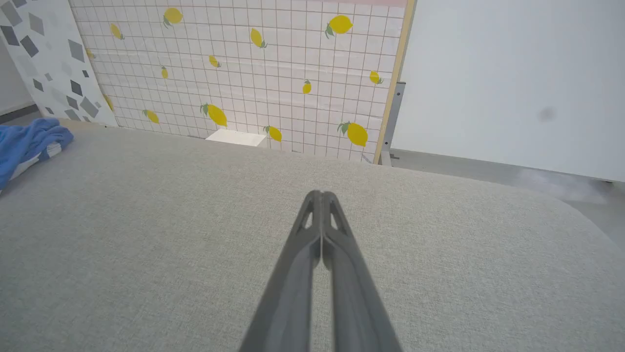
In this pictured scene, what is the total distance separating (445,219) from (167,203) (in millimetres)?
368

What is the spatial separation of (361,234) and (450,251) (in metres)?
0.10

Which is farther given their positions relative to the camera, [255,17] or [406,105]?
[406,105]

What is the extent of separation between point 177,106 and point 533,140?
4.823 ft

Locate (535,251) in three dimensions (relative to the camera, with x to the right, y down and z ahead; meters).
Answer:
(0.269, 0.092, 0.279)

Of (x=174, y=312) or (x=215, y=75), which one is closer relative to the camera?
(x=174, y=312)

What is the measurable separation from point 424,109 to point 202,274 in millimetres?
984

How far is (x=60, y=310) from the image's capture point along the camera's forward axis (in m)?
0.20

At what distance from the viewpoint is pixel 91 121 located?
1.19m

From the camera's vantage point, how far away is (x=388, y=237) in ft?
0.93

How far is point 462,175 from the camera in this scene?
3.508 ft

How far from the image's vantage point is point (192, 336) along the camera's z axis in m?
0.19

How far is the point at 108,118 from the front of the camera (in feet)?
3.79

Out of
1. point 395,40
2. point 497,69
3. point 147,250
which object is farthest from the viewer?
point 497,69

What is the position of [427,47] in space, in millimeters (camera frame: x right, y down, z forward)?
(412, -452, 842)

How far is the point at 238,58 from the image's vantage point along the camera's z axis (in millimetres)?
858

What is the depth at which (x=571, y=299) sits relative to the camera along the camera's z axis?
0.23 meters

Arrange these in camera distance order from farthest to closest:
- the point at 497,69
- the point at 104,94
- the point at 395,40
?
the point at 104,94 > the point at 497,69 > the point at 395,40

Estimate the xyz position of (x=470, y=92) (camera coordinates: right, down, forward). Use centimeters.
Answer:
(59.4, -30.7, 88.8)

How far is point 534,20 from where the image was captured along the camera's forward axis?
2.394 ft

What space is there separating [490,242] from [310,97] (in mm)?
726

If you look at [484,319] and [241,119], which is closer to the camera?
[484,319]

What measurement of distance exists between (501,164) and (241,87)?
43.86 inches
